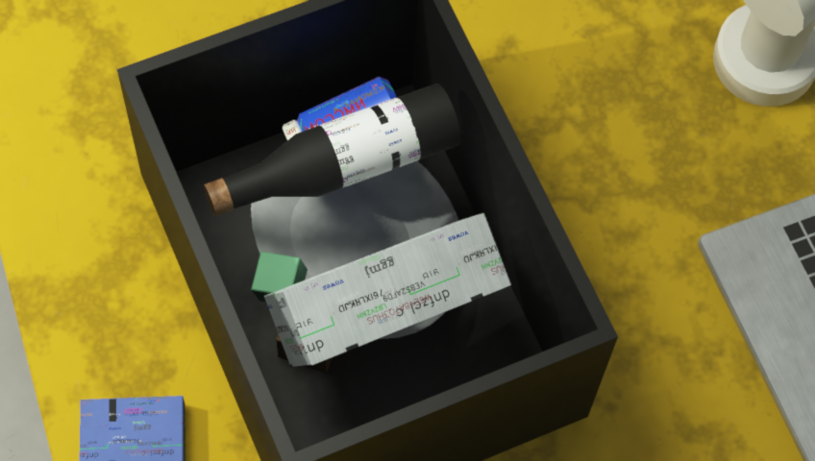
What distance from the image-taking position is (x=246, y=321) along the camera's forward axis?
1.847m

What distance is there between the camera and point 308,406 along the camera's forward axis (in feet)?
5.956

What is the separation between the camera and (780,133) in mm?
1947

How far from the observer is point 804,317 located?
1.856m

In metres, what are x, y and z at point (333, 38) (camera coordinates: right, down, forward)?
(-0.069, -0.179, 1.797)

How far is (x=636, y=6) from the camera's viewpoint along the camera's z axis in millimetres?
2001

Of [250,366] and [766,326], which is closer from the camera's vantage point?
[250,366]

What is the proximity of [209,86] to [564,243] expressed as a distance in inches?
14.59

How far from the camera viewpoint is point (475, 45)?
6.487 ft

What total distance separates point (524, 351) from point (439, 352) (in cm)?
8.1

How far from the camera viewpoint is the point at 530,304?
181.9cm

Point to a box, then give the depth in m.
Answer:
[387, 291], 1.668 m

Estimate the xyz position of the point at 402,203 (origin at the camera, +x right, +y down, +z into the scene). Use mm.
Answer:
(-5, -27, 1885)

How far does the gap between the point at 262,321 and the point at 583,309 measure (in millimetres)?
354

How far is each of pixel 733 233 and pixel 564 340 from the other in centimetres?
24.7

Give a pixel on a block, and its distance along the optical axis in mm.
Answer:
[277, 274], 1724 mm

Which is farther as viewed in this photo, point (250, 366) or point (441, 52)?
point (441, 52)

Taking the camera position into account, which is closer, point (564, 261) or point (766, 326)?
point (564, 261)

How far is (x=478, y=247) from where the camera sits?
169.7cm
